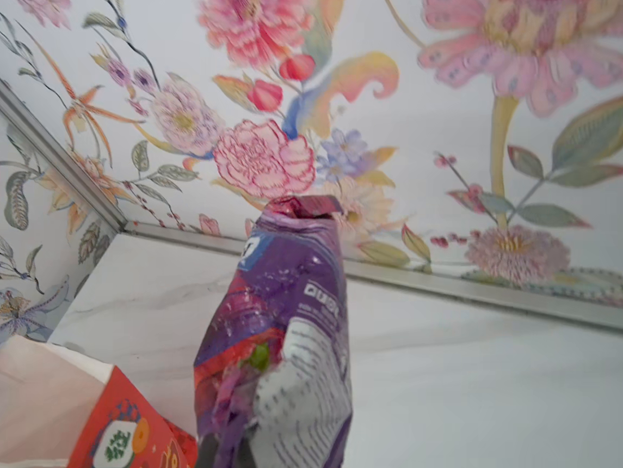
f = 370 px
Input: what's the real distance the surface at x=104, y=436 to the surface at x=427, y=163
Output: Around 38.3 cm.
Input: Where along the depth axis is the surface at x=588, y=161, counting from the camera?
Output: Around 37.8 cm.
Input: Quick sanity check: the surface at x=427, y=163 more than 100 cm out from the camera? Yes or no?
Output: No.
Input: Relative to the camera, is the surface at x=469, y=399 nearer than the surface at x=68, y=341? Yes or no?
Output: Yes.
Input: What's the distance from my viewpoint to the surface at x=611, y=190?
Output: Around 39.6 cm.
